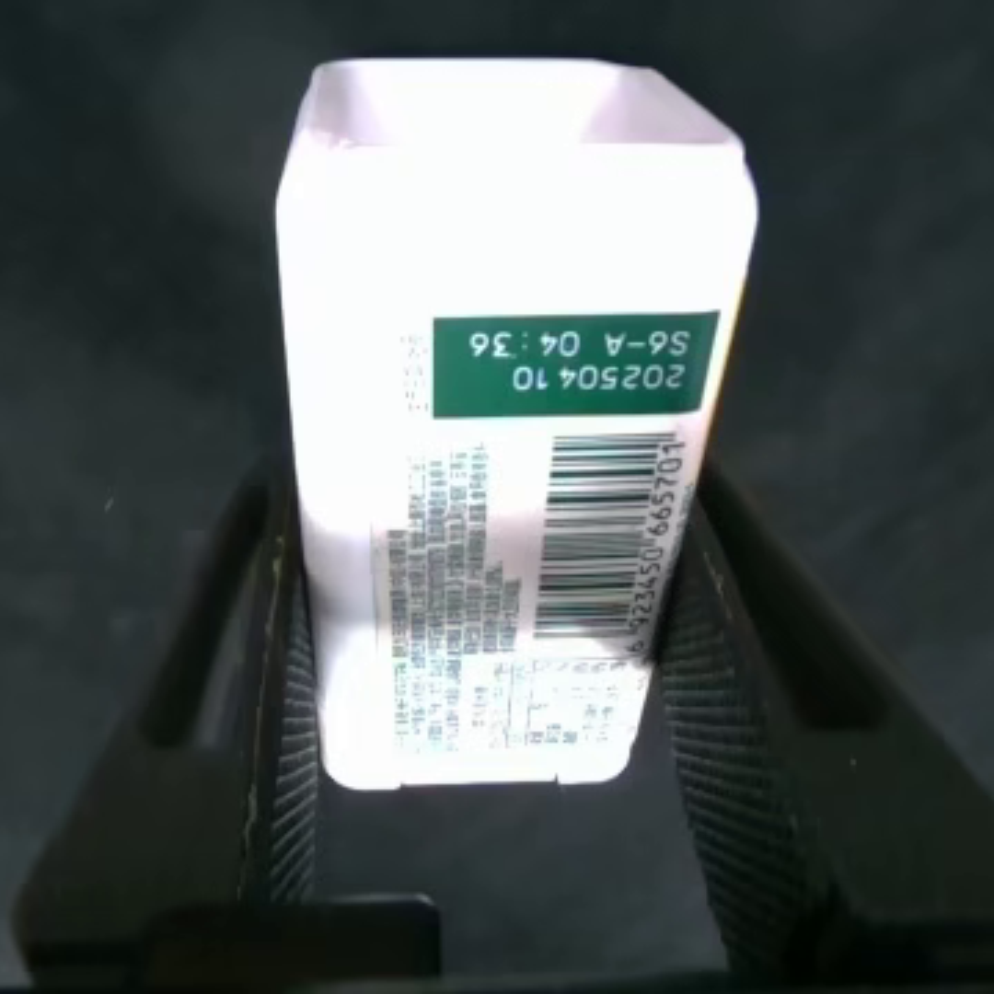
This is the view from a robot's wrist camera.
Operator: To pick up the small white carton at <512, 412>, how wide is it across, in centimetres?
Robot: Approximately 4.1 centimetres
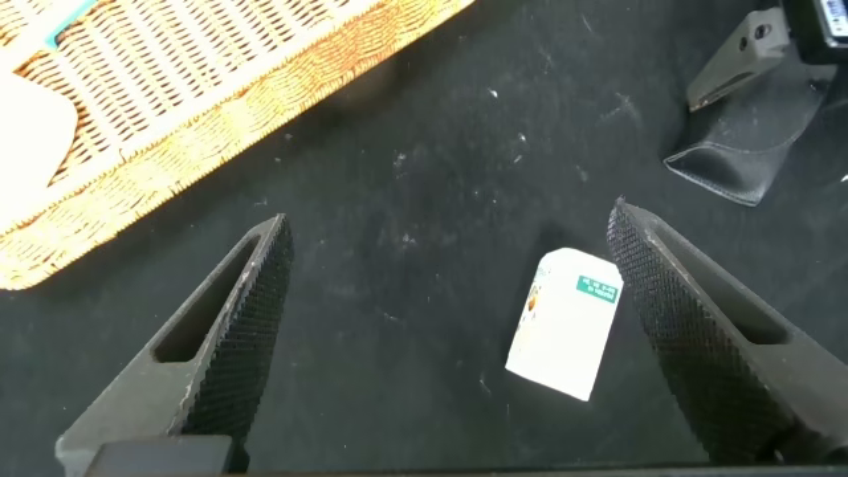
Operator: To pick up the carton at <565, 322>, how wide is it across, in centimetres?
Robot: Approximately 5.2 centimetres
